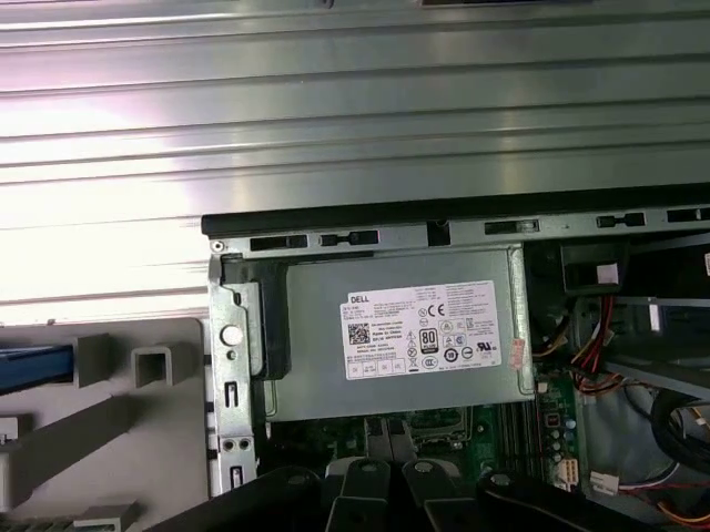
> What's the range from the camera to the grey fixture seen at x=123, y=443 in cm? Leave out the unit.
36.0
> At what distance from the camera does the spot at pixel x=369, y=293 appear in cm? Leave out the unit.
21.7
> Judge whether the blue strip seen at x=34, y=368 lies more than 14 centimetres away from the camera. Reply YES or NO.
YES
